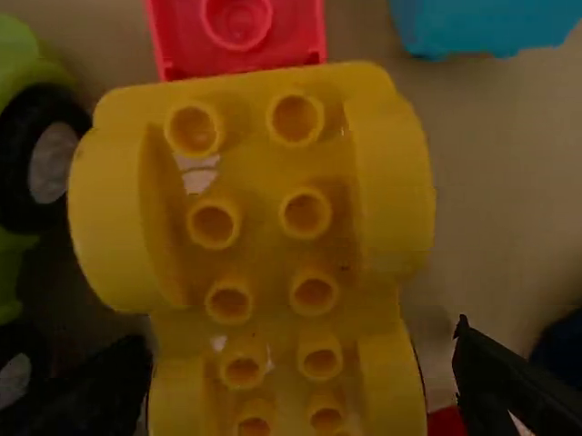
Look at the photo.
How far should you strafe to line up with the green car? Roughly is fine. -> left 5 cm
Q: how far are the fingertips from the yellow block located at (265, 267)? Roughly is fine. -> 4 cm
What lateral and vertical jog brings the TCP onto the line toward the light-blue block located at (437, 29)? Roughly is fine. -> right 3 cm, up 8 cm
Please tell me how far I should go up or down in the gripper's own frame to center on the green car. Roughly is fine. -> up 6 cm
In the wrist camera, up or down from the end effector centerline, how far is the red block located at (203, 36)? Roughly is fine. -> up 7 cm
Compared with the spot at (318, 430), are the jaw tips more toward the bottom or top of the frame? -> top
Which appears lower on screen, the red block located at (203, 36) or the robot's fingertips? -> the robot's fingertips
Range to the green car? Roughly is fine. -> 6 cm
